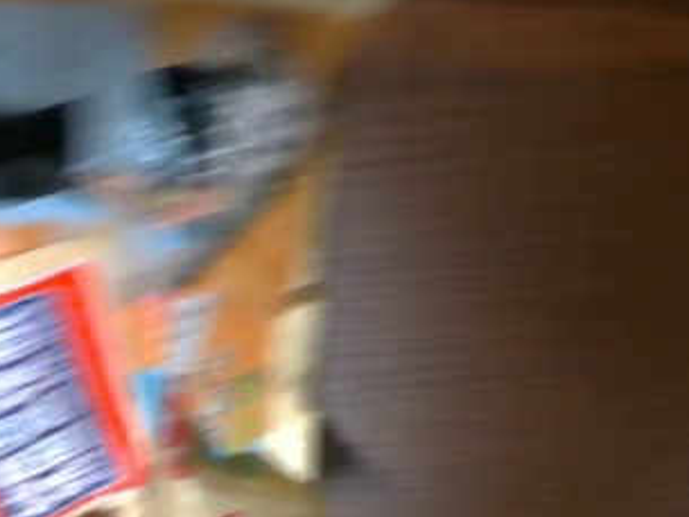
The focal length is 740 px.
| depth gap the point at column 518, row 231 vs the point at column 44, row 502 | 2.7cm |
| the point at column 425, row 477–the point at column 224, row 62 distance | 14.7cm |
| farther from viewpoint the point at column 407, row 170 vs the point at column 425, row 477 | The point at column 425, row 477 |
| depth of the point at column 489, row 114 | 17.7cm |
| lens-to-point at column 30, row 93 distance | 13.4cm |
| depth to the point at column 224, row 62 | 13.9cm |
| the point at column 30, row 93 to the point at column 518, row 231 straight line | 12.3cm |
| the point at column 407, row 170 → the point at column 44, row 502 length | 11.5cm |
